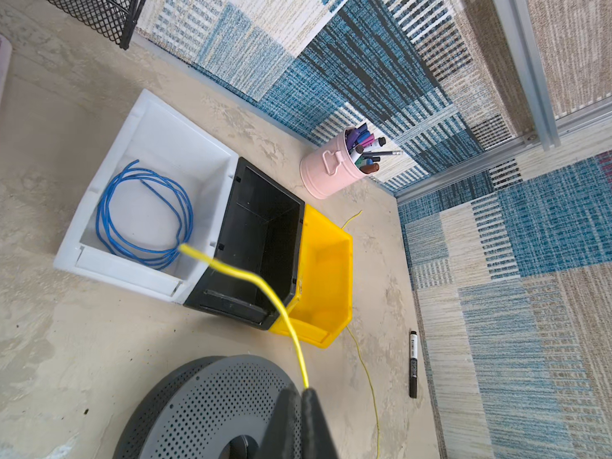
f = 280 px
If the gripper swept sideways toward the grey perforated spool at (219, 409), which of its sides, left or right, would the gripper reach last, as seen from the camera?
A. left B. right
A. left

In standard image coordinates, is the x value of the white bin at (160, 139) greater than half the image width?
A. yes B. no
B. no

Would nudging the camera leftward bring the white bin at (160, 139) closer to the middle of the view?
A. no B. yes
B. yes

